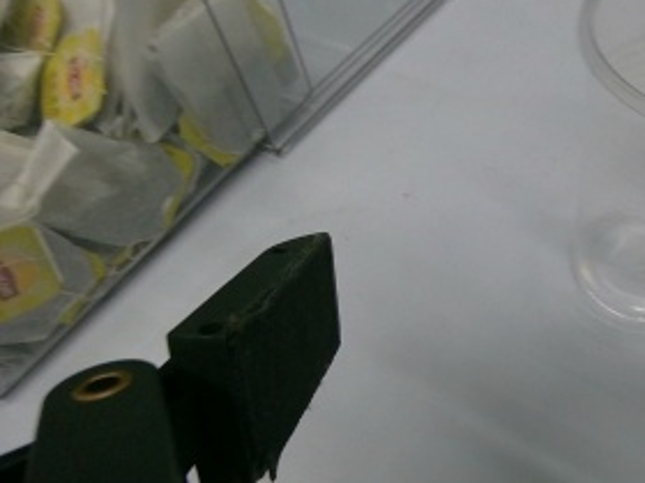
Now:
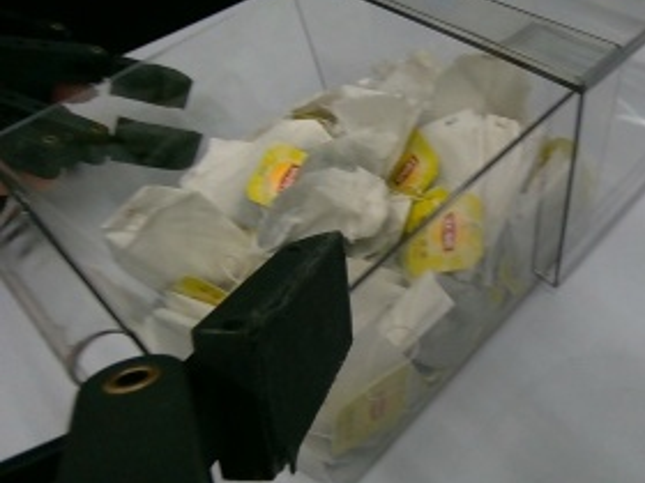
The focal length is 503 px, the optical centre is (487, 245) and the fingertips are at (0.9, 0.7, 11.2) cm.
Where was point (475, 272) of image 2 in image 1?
[126, 125]
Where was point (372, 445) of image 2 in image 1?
[36, 339]
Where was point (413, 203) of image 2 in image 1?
[44, 59]
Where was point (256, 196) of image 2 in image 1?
out of view
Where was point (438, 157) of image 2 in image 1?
out of view
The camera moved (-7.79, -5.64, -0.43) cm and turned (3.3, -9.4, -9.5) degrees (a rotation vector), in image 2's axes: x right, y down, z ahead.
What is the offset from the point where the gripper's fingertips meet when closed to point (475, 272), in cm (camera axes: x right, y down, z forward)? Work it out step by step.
Same point in image 1: (126, 125)
Lens distortion: small
Corrected for the turn = (126, 125) rotated by (-3.3, 9.4, 9.5) degrees = (261, 119)
Parallax in x = 261 − 475 = -214 px
Pixels from centre = 261 − 487 = -226 px
Depth = (focal length × move right − pixels from centre × move ahead) ÷ parallax = (503 × (-7.79) − (-226) × (-0.43)) ÷ (-214) = (-3918.37 − 97.18) ÷ (-214) = -4015.55 ÷ (-214) = 18.8 cm
Right of the camera = (x − centre x) × depth ÷ focal length = (475 − 487) × 18.8 ÷ 503 = -0.4 cm
Down from the camera = (y − centre y) × depth ÷ focal length = (272 − 245) × 18.8 ÷ 503 = 1.0 cm
From the fingertips = (right, down, depth) − fingertips = (-0.4, 1.0, 18.8) − (0.9, 0.7, 11.2) = (-1.3, 0.3, 7.6) cm
Between the fingers? no
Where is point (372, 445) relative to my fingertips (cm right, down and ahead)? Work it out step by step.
Same point in image 1: (36, 339)
Lens distortion: small
Corrected for the turn = (36, 339) rotated by (-3.3, 9.4, 9.5) degrees = (154, 295)
Parallax in x = 154 − 372 = -218 px
Pixels from centre = 154 − 487 = -333 px
Depth = (focal length × move right − pixels from centre × move ahead) ÷ parallax = (503 × (-7.79) − (-333) × (-0.43)) ÷ (-218) = (-3918.37 − 143.19) ÷ (-218) = -4061.56 ÷ (-218) = 18.6 cm
Right of the camera = (x − centre x) × depth ÷ focal length = (372 − 487) × 18.6 ÷ 503 = -4.3 cm
Down from the camera = (y − centre y) × depth ÷ focal length = (445 − 245) × 18.6 ÷ 503 = 7.4 cm
From the fingertips = (right, down, depth) − fingertips = (-4.3, 7.4, 18.6) − (0.9, 0.7, 11.2) = (-5.2, 6.7, 7.4) cm
Between the fingers? no
